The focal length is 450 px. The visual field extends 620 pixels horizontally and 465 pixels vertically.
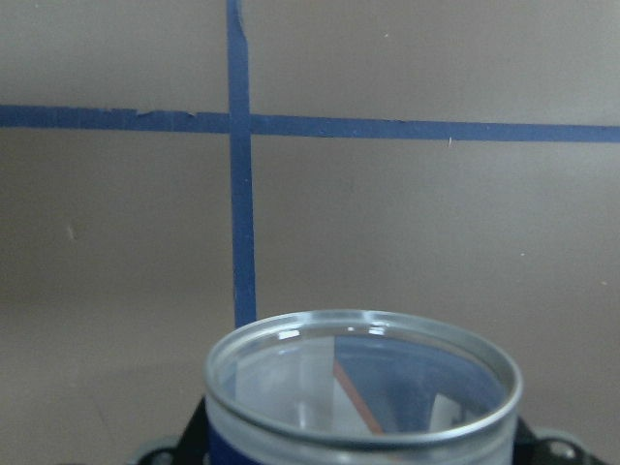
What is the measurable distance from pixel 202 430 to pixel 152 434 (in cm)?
9.2

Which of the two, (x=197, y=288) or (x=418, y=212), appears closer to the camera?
(x=197, y=288)

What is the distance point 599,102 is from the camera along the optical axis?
25.7cm

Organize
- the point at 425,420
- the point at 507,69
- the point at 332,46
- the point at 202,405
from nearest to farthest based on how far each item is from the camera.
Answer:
the point at 202,405 < the point at 425,420 < the point at 332,46 < the point at 507,69

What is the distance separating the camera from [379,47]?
231mm

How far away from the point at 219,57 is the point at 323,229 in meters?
0.095

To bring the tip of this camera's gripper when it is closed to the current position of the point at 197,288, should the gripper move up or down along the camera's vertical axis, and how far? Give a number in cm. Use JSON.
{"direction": "up", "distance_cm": 3.3}

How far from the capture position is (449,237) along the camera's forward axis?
23.1 cm

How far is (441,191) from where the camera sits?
23.1 centimetres

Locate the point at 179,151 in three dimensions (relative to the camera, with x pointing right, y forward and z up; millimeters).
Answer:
(-60, 206, 38)

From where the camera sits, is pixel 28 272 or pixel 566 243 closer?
pixel 28 272

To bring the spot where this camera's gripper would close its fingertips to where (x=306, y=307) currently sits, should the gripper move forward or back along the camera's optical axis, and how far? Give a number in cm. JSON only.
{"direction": "forward", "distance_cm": 5.1}

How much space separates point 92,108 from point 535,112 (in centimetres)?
22.6

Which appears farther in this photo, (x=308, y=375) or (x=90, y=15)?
(x=90, y=15)

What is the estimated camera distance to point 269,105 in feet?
0.709

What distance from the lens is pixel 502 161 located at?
240 millimetres

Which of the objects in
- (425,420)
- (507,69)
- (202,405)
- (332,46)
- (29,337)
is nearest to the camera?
(202,405)

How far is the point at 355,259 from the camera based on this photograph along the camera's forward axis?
21.9 centimetres

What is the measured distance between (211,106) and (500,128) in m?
0.151

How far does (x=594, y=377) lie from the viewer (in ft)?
0.796

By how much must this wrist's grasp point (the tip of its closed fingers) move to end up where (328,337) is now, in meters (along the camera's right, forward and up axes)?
(-0.005, 0.033, 0.013)

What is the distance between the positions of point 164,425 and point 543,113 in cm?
25.0

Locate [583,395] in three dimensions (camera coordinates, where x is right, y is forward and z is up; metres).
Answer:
(0.146, 0.240, -0.087)

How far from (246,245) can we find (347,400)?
0.081 meters

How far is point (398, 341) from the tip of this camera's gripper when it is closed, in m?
0.036

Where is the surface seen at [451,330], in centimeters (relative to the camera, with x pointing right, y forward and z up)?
(6.9, 22.0, -4.7)

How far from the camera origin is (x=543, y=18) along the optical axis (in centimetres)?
25.4
